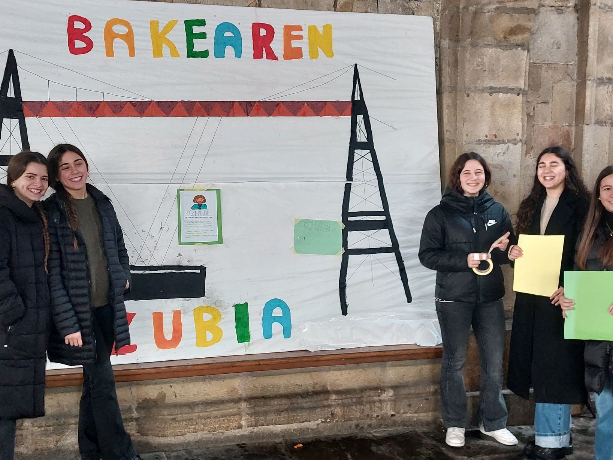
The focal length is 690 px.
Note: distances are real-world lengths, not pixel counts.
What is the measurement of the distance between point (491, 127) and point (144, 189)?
2.13m

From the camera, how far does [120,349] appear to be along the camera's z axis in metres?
3.80

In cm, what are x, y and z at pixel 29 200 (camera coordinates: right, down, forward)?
(-127, -14, 316)

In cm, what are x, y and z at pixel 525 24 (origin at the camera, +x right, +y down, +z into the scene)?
(134, -126, 422)

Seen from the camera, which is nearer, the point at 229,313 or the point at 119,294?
the point at 119,294

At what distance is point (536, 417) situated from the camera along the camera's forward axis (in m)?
3.76

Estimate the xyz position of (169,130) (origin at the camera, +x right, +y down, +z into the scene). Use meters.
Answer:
(-0.77, -0.56, 3.86)

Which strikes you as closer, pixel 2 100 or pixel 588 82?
pixel 2 100

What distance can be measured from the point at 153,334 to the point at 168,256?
0.45m

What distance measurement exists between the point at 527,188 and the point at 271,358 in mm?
1975

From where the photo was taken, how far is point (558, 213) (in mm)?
3584

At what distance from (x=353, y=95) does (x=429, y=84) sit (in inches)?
20.0

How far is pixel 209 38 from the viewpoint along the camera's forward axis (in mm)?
3912

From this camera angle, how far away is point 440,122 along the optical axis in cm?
437

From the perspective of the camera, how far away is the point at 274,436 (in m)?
4.08

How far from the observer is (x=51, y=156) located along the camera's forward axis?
3.28 m

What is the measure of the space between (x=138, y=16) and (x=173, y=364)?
195cm

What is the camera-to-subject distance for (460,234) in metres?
3.86

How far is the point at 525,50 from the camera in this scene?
14.1ft

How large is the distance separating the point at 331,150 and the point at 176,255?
1.10 m
